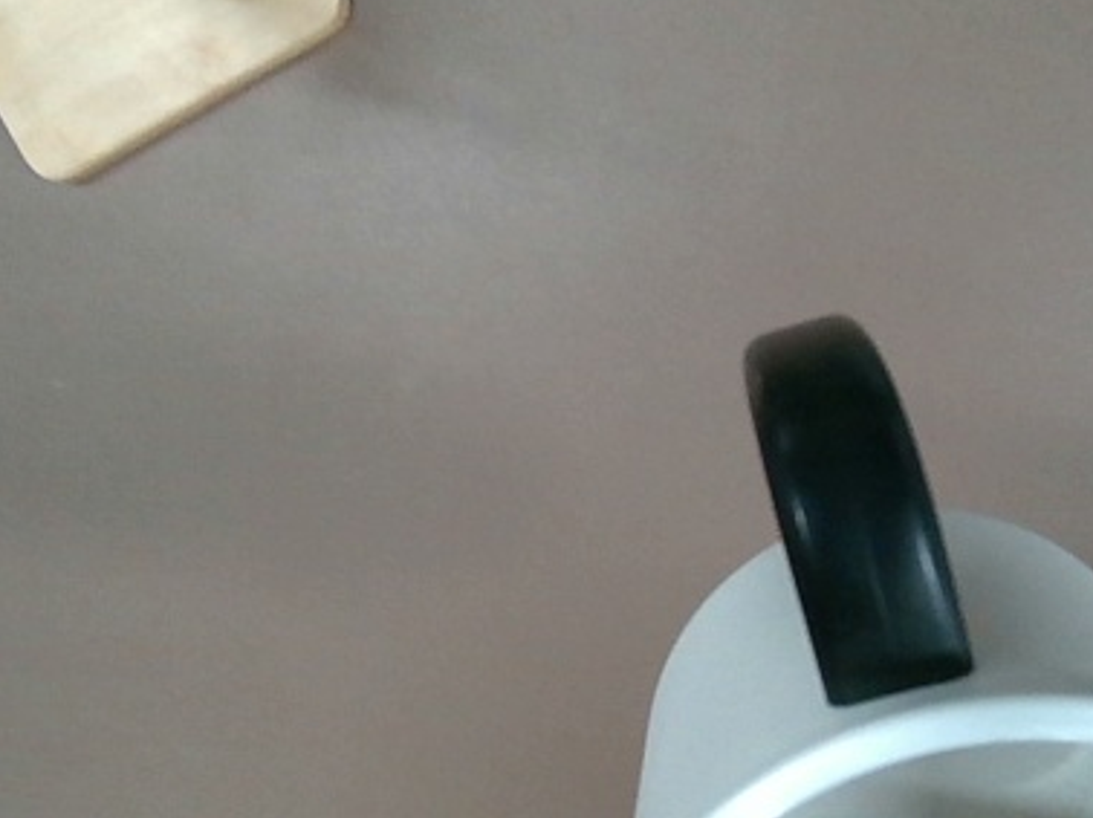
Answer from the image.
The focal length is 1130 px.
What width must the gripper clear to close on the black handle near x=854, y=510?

1.5 cm or so.

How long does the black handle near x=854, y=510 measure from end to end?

4.2 cm or so.

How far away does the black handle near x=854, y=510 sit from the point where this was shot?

Roughly 11.4 cm from the viewpoint.

